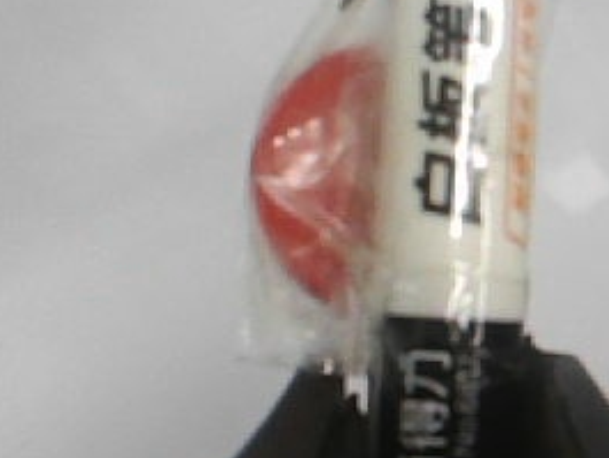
[request] How far does the spot at pixel (x=132, y=139) lie from the point of view of this shot?
1) 0.462 m 2) 0.274 m 3) 0.163 m 4) 0.096 m
[reply] 2
[request] What's the camera's distance to the spot at pixel (x=332, y=199)?
1) 0.113 m 2) 0.071 m
[reply] 1
[request] Based on this photo, what's the distance between the spot at pixel (x=332, y=199) and the spot at pixel (x=384, y=298), in meters?
[reply] 0.012 m
